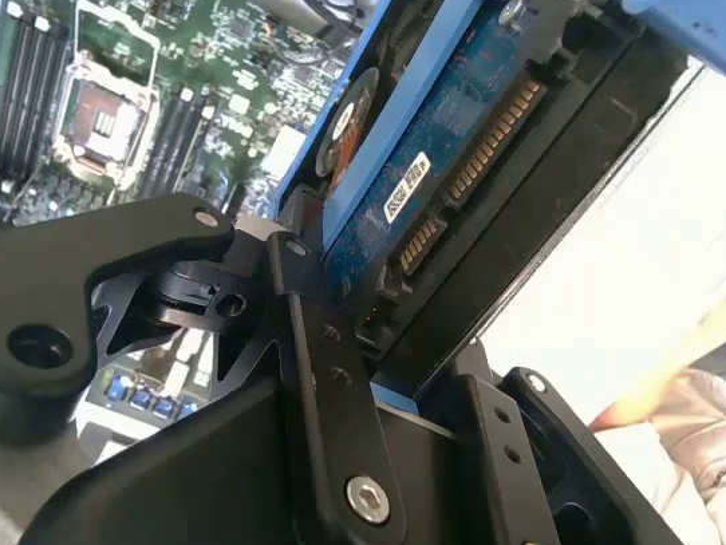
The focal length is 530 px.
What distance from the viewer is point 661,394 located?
0.809 m

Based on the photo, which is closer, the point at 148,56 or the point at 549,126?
the point at 549,126

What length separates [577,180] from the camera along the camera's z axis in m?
0.090

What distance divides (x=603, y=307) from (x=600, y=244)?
0.078 m

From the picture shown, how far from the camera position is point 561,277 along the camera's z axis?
1.798ft

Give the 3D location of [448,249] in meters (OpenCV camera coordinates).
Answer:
(0.016, -0.004, 0.101)

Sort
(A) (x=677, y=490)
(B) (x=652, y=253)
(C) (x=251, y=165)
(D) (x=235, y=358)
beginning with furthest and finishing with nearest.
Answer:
1. (A) (x=677, y=490)
2. (B) (x=652, y=253)
3. (C) (x=251, y=165)
4. (D) (x=235, y=358)

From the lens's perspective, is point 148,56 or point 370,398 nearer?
point 370,398

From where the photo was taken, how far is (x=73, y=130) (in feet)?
1.437

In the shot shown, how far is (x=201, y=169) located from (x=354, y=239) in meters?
0.372

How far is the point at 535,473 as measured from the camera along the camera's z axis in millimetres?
90

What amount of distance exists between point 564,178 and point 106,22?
0.423m

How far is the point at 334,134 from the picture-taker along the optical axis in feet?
0.551

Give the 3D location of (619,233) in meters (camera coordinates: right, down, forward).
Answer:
(0.247, -0.038, 0.523)

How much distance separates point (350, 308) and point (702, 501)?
0.917m

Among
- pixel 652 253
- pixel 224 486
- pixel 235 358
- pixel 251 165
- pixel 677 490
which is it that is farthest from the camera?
pixel 677 490

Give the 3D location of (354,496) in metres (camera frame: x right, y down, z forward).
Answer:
(-0.001, 0.028, 0.066)

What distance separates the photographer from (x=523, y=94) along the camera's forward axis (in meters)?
0.092

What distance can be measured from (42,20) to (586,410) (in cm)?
67.8

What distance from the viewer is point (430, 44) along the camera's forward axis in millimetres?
120

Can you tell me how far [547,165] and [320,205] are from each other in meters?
0.073

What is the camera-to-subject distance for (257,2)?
397 millimetres

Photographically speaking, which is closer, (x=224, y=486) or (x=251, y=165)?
(x=224, y=486)
